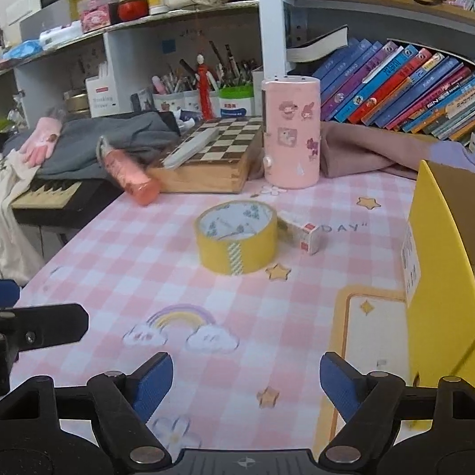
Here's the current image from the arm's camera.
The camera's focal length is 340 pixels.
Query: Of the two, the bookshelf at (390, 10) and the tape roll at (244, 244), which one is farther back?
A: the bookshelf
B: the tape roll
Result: A
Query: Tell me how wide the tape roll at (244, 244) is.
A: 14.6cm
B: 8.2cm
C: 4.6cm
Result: B
